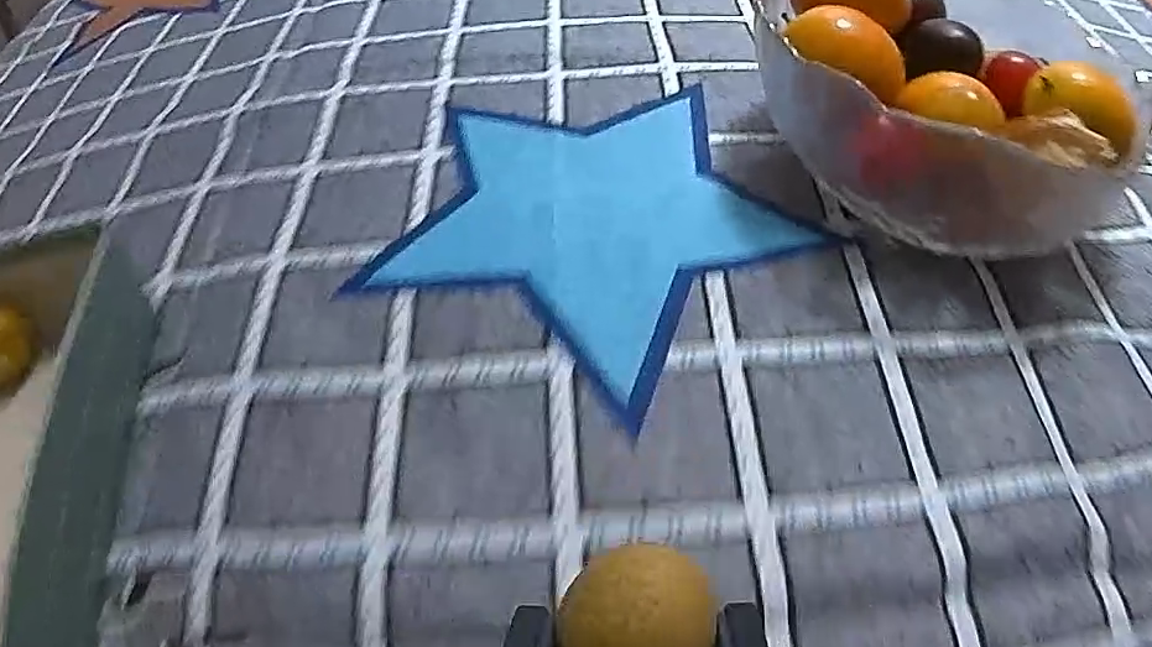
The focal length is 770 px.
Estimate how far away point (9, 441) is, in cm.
15.5
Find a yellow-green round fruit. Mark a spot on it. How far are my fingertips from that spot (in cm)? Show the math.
Where the fingertips would meet: pixel (635, 630), depth ≈ 13.1 cm
Yellow-green round fruit: pixel (639, 615), depth ≈ 10.8 cm
Ahead = object depth - fingertip depth = 10.8 - 13.1 = -2.3 cm
Right of the fingertips ≈ 0.1 cm
Down from the fingertips ≈ -0.8 cm
Total distance = sqrt(ahead^2 + right^2 + down^2) = sqrt((-2.3)^2 + 0.1^2 + (-0.8)^2) = 2.4 cm
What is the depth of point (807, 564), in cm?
14.8
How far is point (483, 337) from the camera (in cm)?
17.7
